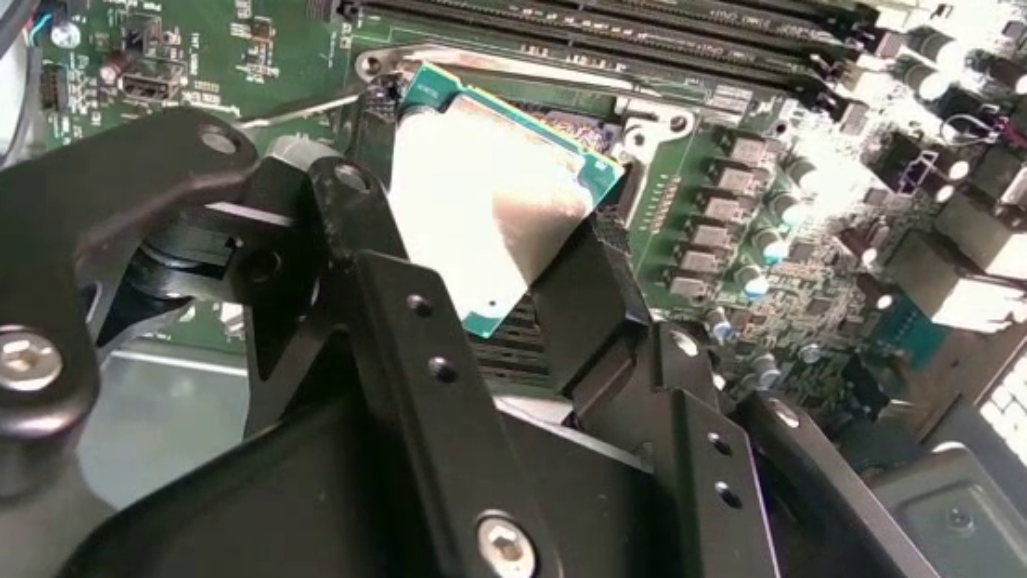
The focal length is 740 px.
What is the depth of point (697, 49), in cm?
20.9
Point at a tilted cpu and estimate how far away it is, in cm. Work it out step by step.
Location: (491, 209)
Opposite edges: (395, 126), (552, 255)
Span in pixels = sqrt((552 - 395)^2 + (255 - 126)^2) = 203 px
Real span: about 4.0 cm
Depth = focal length * real span / span in pixels = 740 * 4.0 / 203 = 14.6 cm
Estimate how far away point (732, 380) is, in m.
0.278
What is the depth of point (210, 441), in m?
0.240
